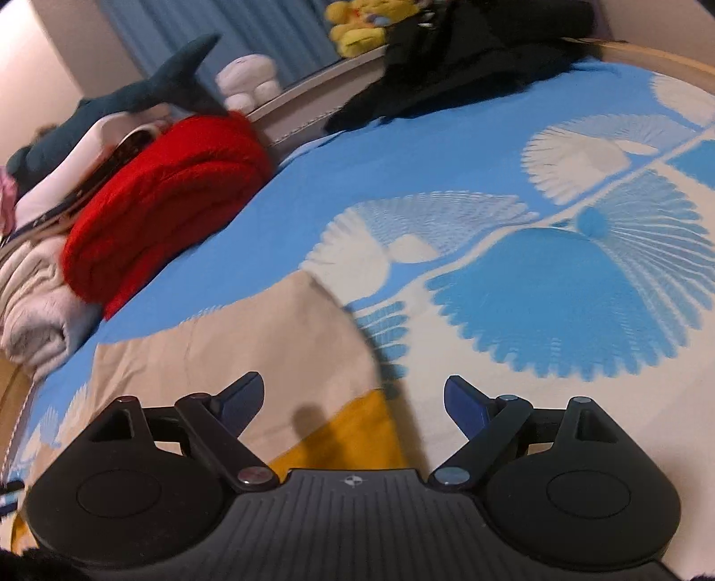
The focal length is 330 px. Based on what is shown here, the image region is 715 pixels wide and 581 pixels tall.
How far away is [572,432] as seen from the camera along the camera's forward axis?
0.065m

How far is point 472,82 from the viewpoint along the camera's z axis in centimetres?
49.6

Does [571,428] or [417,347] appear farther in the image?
[417,347]

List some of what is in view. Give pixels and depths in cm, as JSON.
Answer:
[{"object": "blue bedsheet", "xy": [559, 291], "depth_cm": 20.3}]

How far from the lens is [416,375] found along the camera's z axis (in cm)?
21.6

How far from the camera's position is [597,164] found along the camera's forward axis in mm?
264

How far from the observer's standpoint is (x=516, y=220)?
26.9 centimetres

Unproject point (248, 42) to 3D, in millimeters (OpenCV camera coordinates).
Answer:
(-550, -1316, 1273)

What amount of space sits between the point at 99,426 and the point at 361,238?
0.319 meters

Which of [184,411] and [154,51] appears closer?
[184,411]

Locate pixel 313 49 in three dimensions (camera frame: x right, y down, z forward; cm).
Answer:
(-21.7, -128.1, 136.0)

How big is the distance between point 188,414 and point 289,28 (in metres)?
1.872

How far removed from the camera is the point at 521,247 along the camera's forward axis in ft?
0.805

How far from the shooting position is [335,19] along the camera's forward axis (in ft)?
3.096

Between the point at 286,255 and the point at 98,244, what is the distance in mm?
511

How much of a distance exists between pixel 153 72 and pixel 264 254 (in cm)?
168.4

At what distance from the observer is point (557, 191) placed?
0.268 metres

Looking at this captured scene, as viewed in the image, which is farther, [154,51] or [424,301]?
[154,51]
